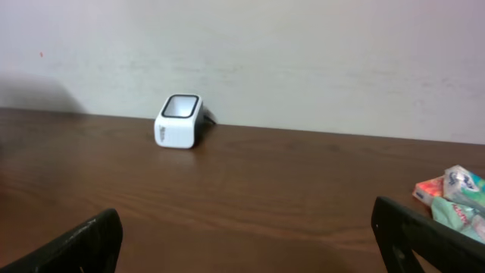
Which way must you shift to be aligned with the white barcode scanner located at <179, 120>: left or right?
Left, that's it.
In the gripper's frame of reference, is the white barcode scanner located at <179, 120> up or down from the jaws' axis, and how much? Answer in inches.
Move 4.4 inches down.
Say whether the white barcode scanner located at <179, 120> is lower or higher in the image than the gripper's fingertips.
The white barcode scanner located at <179, 120> is higher in the image.
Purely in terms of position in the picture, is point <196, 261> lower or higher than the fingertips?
In the picture, point <196, 261> appears lower than the fingertips.
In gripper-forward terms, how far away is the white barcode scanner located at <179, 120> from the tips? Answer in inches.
15.8 inches along the approach axis.
